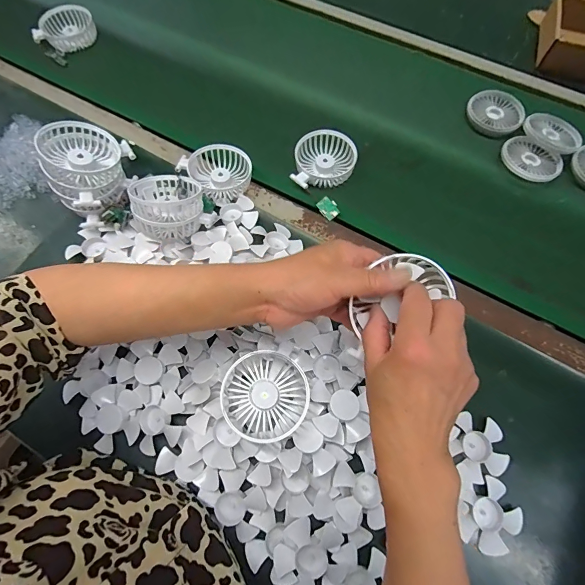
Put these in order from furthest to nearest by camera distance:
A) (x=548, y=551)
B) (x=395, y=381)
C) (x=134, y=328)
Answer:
(x=548, y=551) > (x=134, y=328) > (x=395, y=381)

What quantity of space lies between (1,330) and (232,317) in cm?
17.4

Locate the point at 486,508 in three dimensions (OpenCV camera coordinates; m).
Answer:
(0.208, 0.232, 0.383)

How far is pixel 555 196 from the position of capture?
53.1cm

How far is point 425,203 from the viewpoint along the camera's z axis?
1.708ft

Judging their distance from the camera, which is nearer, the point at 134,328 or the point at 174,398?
the point at 134,328

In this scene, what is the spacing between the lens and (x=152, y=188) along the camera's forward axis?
48.7 cm

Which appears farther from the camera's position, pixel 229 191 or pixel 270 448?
pixel 229 191

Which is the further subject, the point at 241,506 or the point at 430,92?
the point at 430,92

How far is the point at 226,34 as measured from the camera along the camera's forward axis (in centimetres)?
72.3

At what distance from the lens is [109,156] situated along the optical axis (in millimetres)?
472

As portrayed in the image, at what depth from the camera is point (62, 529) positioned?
9.11 inches

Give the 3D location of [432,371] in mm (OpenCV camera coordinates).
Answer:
(94, 53, 241)

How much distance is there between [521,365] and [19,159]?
0.748 metres

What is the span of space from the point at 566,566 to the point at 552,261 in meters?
0.359

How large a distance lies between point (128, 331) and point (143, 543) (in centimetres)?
16.6

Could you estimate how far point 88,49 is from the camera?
651 millimetres

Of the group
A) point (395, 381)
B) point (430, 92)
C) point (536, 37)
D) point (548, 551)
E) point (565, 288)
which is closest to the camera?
point (395, 381)

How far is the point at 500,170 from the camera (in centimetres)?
55.0

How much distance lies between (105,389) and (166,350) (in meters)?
0.083

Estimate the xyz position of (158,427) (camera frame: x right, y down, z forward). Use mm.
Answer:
(-151, 152, 401)

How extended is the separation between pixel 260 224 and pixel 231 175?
9.2cm

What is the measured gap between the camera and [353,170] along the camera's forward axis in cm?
54.3
